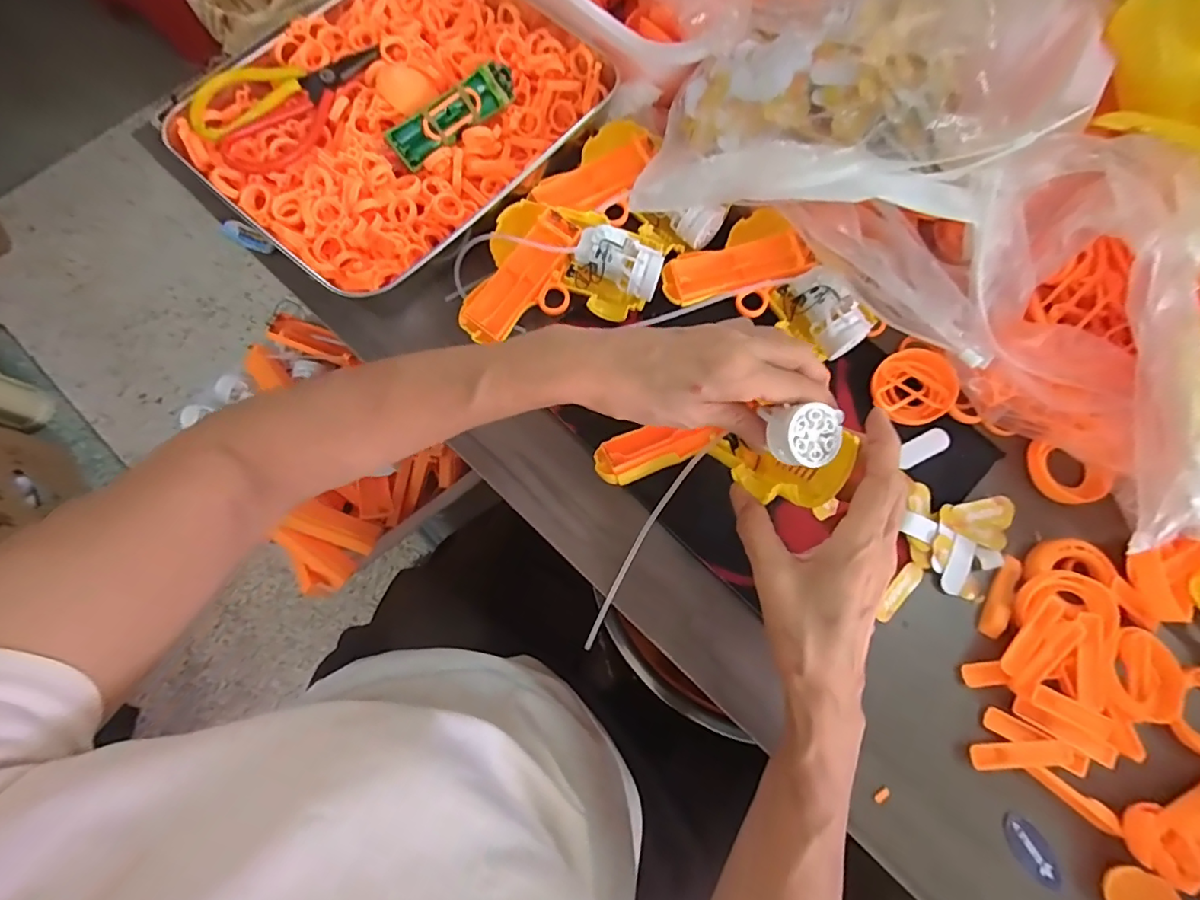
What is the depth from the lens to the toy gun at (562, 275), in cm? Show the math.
Edge pixels: (464, 330), (648, 300)
Physical size across the line of sight ~ 14.5 cm
Size in pixels = sqrt((648 - 464)**2 + (330 - 300)**2) = 186 px
Focal length ~ 530 px
Depth = focal length * physical size / size in pixels = 530 * 14.5 / 186 = 41.3 cm
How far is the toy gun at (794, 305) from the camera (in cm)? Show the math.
Edge pixels: (732, 229), (846, 353)
Physical size across the line of sight ~ 13.1 cm
Size in pixels = sqrt((846 - 732)**2 + (353 - 229)**2) = 168 px
Depth = focal length * physical size / size in pixels = 530 * 13.1 / 168 = 41.3 cm
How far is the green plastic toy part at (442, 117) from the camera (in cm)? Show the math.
Edge pixels: (396, 155), (511, 74)
Physical size across the line of sight ~ 11.5 cm
Size in pixels = sqrt((511 - 396)**2 + (155 - 74)**2) = 141 px
Depth = focal length * physical size / size in pixels = 530 * 11.5 / 141 = 43.2 cm
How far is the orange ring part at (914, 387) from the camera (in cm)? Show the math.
Edge pixels: (870, 386), (960, 386)
Physical size across the line of sight ~ 7.0 cm
Size in pixels = 960 - 870 = 90 px
Depth = focal length * physical size / size in pixels = 530 * 7.0 / 90 = 41.2 cm
